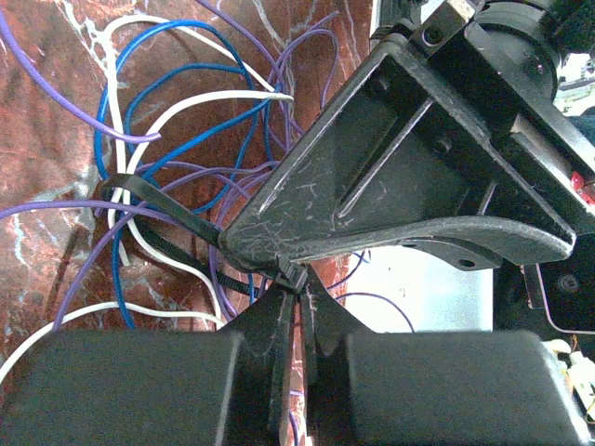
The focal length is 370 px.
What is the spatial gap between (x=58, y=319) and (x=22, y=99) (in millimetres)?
63

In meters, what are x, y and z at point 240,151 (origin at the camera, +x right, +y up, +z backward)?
(-0.027, 0.033, -0.168)

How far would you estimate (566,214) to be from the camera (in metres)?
0.126

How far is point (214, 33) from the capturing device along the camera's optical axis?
0.516 ft

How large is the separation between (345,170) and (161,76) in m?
0.079

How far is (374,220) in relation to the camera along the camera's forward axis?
0.120 m

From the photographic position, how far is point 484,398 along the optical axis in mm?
30

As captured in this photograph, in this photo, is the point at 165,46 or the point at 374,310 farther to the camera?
the point at 374,310

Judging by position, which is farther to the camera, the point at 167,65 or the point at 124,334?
the point at 167,65

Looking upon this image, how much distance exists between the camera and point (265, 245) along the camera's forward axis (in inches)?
4.16

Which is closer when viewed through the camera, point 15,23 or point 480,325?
point 15,23

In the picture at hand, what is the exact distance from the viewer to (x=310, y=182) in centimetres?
11.4

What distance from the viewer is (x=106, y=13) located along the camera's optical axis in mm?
120

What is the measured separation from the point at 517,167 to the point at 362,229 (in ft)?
0.181

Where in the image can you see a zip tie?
[158,200]

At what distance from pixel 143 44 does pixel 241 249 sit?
87mm

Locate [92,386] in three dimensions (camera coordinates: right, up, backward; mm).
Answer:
(-18, -14, -31)

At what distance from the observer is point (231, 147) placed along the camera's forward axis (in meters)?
0.164
